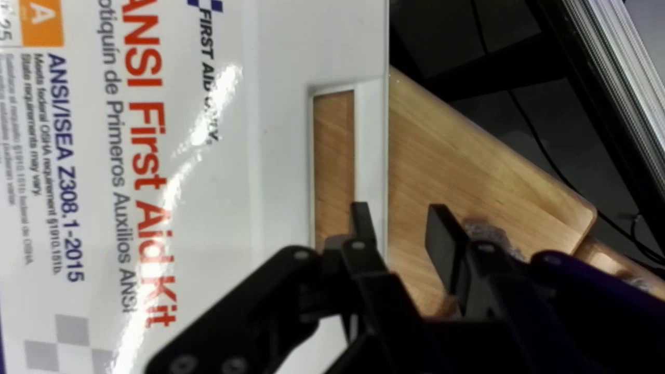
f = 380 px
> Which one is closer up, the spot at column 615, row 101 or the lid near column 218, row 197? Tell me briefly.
Pretty sure it's the lid near column 218, row 197.
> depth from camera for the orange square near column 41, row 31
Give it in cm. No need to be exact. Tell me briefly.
19 centimeters, roughly.
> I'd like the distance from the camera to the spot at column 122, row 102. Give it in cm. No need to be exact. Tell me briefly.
About 20 centimeters.
